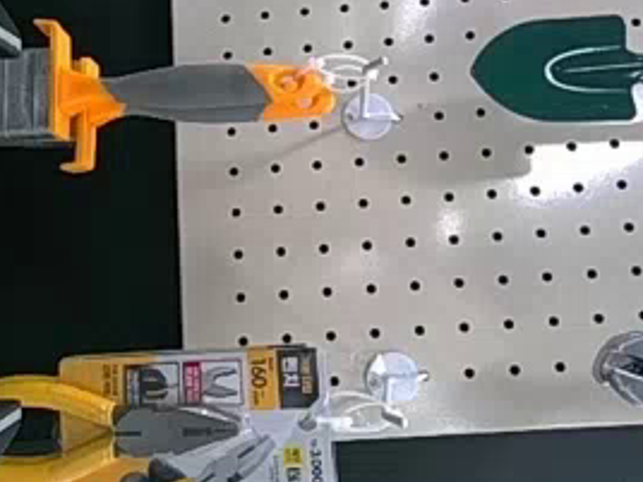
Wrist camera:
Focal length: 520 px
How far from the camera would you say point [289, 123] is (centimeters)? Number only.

42.0

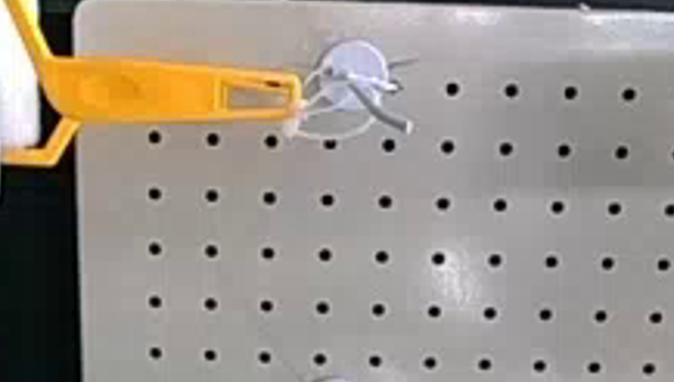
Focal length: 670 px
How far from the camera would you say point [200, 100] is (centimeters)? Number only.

28.0

